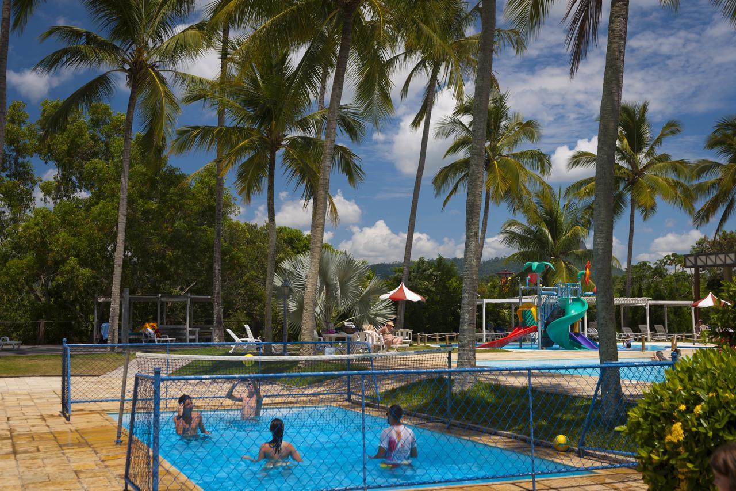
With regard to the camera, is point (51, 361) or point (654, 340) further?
point (654, 340)

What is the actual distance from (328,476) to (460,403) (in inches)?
90.5

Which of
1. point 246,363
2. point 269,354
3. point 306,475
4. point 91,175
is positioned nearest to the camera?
point 306,475

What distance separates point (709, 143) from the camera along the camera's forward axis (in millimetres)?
33406

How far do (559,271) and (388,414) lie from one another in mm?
32048

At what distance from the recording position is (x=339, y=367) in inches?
513

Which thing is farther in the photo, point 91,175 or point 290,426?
point 91,175

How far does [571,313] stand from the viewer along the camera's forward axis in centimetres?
2784

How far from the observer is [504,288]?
42406mm

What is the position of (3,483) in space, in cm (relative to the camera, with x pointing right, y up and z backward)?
(-372, -243, -644)

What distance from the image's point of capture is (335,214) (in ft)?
81.4

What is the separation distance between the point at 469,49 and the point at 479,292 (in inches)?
1209

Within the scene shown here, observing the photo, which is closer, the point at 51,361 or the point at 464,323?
the point at 464,323

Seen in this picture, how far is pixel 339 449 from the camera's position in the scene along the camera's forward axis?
311 inches

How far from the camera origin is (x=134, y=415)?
597 centimetres

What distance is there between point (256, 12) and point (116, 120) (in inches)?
787

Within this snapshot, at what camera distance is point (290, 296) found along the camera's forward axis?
2445 centimetres

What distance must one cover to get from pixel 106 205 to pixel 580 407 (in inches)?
981

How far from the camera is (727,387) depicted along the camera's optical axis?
13.2ft

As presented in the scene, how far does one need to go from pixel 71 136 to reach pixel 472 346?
1118 inches

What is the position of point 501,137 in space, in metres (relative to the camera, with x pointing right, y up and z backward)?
(6.51, 5.24, -30.73)

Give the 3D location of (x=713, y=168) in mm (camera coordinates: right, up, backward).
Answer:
(18300, 4046, -33375)

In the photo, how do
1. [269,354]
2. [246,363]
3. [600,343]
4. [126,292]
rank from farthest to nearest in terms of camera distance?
[126,292] > [269,354] > [246,363] > [600,343]
